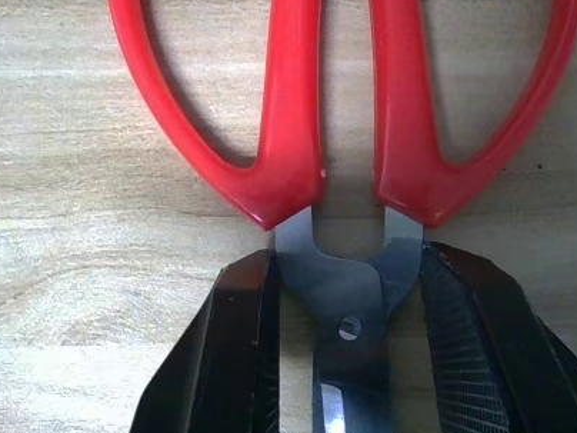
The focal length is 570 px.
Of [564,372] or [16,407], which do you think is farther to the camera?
[16,407]

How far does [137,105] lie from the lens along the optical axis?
0.364 ft

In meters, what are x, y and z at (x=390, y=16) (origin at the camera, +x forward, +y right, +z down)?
(0.100, 0.018, -0.036)

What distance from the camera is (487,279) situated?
0.087 m

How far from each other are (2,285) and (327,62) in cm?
7.5

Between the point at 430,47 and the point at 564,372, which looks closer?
the point at 564,372

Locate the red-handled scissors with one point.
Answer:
(294, 57)

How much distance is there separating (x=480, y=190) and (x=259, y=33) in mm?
51

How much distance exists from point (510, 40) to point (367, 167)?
3.8 centimetres

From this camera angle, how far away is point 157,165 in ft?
0.352

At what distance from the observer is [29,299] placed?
10.8 centimetres

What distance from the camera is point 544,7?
0.358 ft

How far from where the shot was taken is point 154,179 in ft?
0.350

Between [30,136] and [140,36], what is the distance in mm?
30

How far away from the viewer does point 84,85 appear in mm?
113

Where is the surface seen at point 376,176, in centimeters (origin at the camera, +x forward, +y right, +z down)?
(10.7, 1.7, -0.8)

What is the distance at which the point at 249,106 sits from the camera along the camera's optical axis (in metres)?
0.106

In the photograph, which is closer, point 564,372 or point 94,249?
point 564,372
